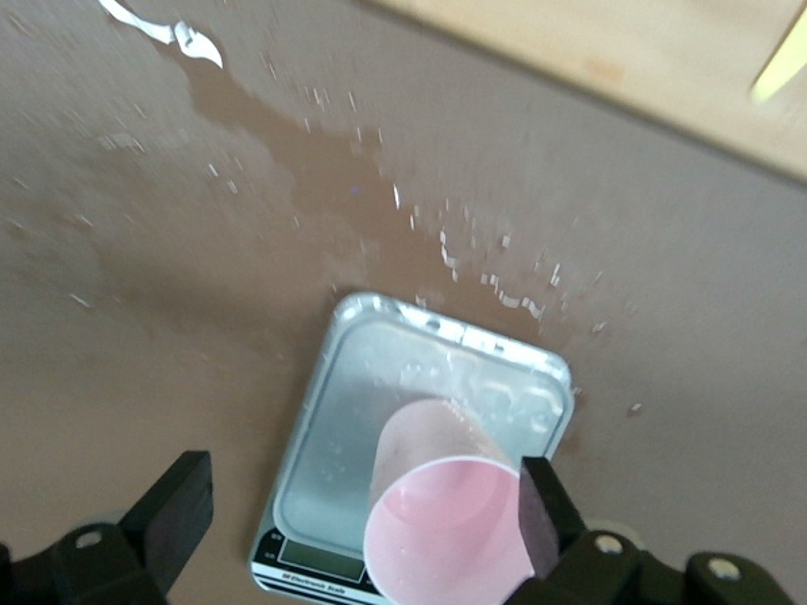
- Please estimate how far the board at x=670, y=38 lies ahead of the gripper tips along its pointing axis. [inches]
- 5.5 in
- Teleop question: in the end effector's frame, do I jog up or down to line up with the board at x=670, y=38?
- up
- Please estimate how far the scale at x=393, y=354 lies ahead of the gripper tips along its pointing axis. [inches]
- 4.7 in
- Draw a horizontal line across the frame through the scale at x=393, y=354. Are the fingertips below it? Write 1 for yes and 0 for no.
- 1
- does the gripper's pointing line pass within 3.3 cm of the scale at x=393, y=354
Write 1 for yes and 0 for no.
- 1
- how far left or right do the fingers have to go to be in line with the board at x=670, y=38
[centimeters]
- right by 15.9 cm
